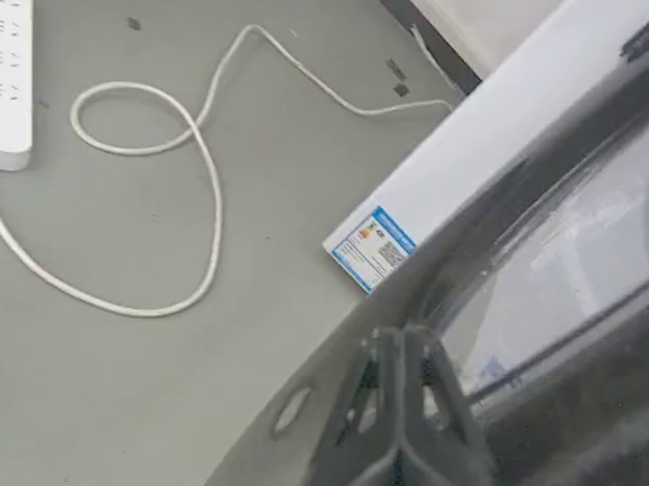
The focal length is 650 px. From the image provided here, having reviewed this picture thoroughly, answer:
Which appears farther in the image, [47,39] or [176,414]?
[47,39]

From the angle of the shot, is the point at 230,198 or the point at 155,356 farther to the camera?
the point at 230,198

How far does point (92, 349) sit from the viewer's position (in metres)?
0.64

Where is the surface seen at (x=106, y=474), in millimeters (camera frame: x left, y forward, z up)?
(195, 586, -209)

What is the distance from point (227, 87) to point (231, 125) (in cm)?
6.5

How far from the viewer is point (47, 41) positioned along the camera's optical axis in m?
0.81

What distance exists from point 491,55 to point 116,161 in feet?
2.25

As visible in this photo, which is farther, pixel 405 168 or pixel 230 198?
pixel 230 198

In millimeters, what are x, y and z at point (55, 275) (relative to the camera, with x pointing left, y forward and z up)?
(261, 663, -34)

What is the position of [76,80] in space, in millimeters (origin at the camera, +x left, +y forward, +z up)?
(283, 799, 185)

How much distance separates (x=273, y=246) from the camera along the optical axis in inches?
31.60

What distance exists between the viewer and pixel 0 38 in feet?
2.45

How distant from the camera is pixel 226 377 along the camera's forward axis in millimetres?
684

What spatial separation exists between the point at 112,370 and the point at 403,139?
593 millimetres

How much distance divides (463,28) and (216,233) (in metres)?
0.64

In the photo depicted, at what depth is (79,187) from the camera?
0.73 metres

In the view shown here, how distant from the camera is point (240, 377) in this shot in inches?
27.26

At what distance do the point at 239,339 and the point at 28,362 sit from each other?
0.20m

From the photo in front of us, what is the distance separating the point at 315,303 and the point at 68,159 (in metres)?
0.31

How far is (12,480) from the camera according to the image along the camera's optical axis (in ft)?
1.82

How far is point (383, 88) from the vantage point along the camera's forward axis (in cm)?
108.7
